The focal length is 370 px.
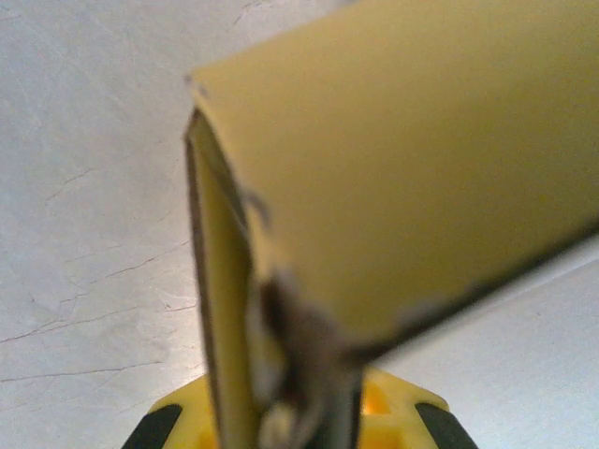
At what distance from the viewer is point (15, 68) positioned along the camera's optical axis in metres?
0.10

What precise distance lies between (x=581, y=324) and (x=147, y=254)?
220 millimetres

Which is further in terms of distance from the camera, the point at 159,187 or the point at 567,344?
the point at 567,344

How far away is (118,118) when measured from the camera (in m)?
0.11

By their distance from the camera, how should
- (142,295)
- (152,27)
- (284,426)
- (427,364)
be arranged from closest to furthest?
(284,426) < (152,27) < (142,295) < (427,364)

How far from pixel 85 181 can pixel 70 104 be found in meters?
0.02

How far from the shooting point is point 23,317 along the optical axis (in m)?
0.12

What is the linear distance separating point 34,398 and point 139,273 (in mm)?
66

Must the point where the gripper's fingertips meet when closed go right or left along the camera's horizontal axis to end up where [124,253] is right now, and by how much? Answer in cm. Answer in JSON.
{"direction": "left", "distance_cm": 5.8}

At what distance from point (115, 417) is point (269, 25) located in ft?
0.51

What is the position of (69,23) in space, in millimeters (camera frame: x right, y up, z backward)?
(-58, 53, -95)

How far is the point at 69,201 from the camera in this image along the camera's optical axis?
4.40 inches

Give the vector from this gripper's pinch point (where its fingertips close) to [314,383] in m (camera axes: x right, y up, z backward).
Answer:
(0.003, 0.005, 0.023)

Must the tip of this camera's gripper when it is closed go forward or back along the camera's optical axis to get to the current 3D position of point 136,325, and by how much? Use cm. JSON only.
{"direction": "forward", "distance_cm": 4.1}

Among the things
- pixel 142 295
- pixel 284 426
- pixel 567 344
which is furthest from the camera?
pixel 567 344

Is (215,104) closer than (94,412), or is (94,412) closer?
(215,104)

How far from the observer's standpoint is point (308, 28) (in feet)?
0.35

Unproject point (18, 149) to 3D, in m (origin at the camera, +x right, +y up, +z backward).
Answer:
(-0.078, 0.022, -0.103)

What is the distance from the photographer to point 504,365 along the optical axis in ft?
0.63

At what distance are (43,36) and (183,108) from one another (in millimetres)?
38

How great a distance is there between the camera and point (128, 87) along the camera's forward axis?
0.340 feet

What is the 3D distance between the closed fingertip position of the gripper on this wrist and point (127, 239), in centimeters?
6.9

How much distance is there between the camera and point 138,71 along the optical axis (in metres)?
0.10

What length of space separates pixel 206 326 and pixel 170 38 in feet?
0.33

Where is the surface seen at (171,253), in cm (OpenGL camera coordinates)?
(-4.2, -1.0, -12.6)

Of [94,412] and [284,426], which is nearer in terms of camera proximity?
[284,426]

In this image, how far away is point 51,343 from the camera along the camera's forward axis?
12.9cm
